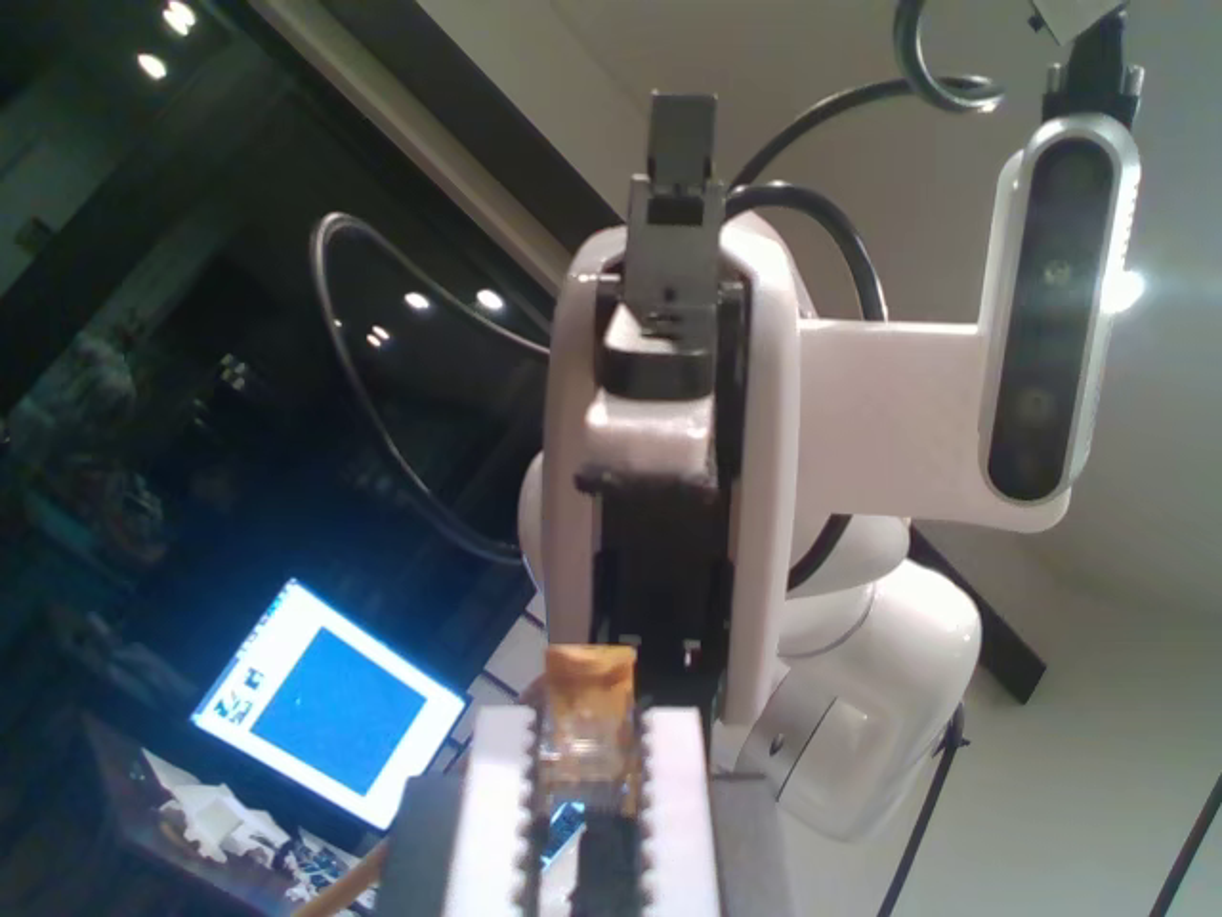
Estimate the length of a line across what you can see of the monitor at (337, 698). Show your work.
Real size ≈ 28.5 cm
Edges: (286, 776), (376, 641)
Size in the image = √((376 - 286)² + (776 - 641)²) = 162 px
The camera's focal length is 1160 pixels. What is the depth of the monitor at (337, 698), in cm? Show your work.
Depth = focal length · real size / size in the image = 1160 · 28.5 / 162 = 204.1 cm
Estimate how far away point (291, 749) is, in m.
2.13
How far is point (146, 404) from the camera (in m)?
2.76
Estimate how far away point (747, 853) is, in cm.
11.7
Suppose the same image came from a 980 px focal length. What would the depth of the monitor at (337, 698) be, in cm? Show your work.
Depth = focal length · real size / size in the image = 980 · 28.5 / 162 = 172.4 cm
